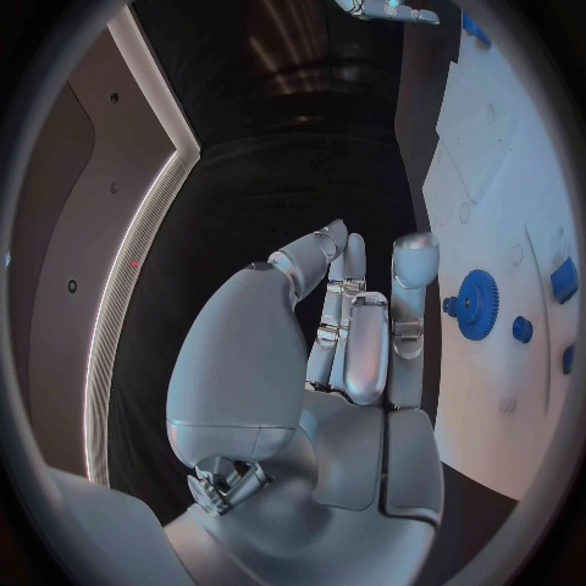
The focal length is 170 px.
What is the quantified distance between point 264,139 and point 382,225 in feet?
3.249

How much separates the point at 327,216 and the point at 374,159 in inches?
17.06

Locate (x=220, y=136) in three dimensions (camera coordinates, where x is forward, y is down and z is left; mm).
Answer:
(1152, -1141, 678)

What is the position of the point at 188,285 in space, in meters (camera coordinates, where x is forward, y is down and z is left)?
(0.783, -0.036, 0.574)

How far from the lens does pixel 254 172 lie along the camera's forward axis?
0.918m

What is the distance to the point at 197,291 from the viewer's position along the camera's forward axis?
756mm

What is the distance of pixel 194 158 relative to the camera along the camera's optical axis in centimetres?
121.2

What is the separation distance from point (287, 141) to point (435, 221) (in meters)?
1.081

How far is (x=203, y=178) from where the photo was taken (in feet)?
3.542

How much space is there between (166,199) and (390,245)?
1.630m

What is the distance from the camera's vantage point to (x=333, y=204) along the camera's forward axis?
2.326ft

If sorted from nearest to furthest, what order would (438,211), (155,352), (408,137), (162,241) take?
(438,211) < (408,137) < (155,352) < (162,241)

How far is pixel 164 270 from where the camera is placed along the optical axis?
0.875m

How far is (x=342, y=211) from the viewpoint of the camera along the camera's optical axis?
687mm

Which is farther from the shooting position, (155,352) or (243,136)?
(243,136)

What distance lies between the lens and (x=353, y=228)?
0.653 meters

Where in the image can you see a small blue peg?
[521,330]

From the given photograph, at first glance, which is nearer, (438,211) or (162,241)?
(438,211)
